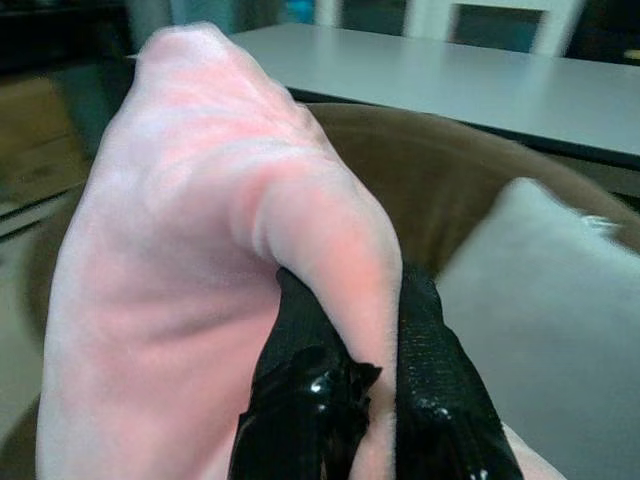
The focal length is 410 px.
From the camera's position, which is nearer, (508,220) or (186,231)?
(186,231)

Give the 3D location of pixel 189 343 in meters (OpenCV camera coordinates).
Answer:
(-0.037, 0.030, 0.114)

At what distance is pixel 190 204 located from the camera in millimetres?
98

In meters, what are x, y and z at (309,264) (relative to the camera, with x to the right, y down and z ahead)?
(-0.002, 0.005, 0.066)

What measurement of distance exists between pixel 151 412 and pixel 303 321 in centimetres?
7.7

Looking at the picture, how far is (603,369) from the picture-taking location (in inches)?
10.98

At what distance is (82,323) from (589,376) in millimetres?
311

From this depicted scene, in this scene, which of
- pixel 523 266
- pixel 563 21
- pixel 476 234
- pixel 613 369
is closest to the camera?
pixel 613 369

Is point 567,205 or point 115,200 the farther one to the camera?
point 567,205

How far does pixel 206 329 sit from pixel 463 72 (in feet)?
2.982

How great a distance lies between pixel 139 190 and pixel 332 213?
7.4cm

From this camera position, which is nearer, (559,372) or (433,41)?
(559,372)

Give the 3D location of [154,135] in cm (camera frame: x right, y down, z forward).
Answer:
(-5.5, -3.3, 13.4)

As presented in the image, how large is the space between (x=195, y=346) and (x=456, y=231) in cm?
46.7

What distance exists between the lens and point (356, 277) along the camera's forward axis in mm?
63

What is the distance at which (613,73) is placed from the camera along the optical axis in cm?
91.4

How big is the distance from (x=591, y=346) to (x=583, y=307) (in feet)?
0.094

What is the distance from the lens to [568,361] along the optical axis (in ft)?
0.958

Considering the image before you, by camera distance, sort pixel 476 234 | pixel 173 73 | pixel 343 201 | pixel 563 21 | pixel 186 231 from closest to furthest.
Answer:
pixel 343 201 < pixel 186 231 < pixel 173 73 < pixel 476 234 < pixel 563 21

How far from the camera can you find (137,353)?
0.385ft

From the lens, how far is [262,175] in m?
0.082

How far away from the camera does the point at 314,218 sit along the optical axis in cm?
6.9

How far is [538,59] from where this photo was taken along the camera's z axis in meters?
0.984
